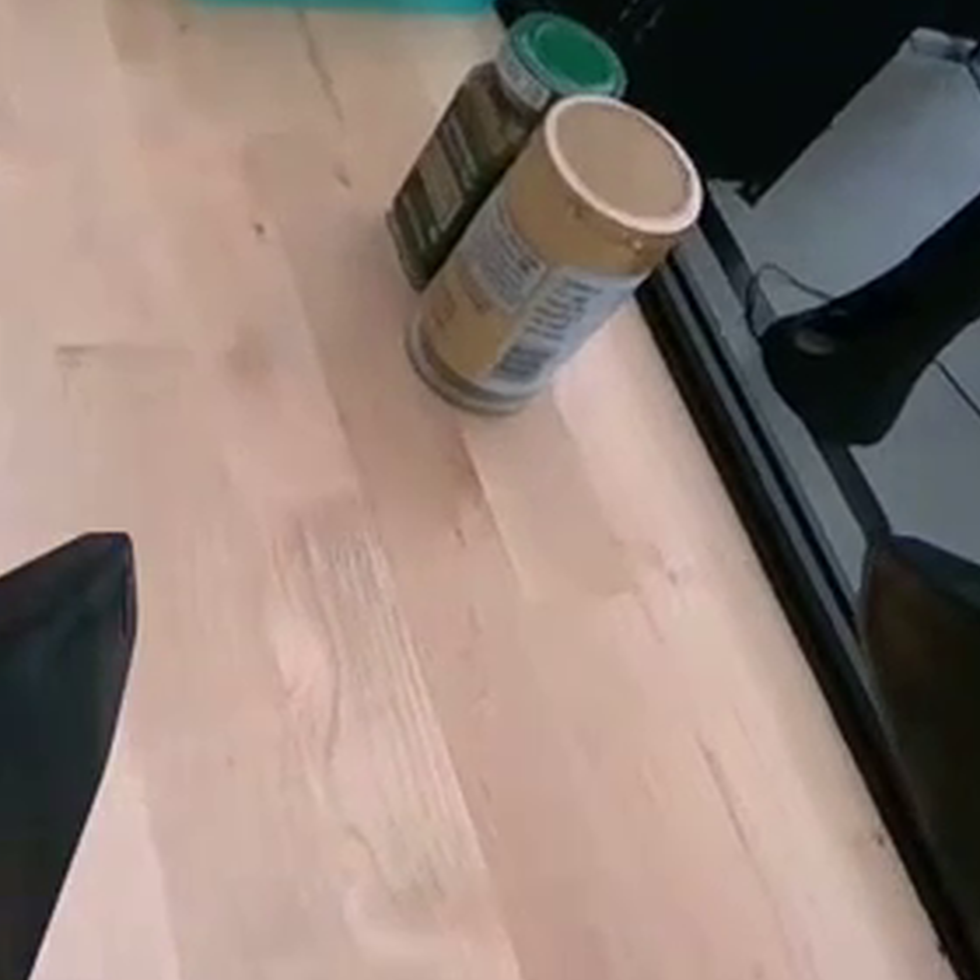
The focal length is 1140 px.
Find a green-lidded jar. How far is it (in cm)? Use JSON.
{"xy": [551, 61], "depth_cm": 38.6}
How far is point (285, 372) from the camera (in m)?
0.406
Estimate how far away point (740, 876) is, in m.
0.365
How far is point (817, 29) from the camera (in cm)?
172.2
